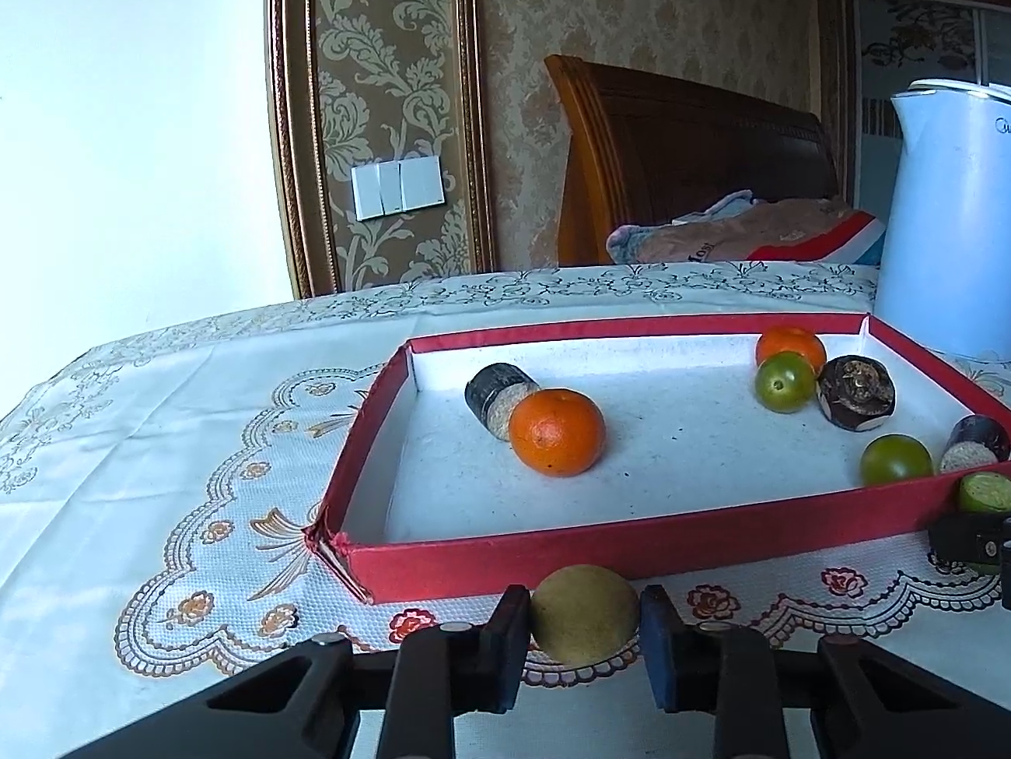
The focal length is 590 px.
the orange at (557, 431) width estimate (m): 0.043
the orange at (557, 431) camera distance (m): 0.252
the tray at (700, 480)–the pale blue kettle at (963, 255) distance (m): 0.328
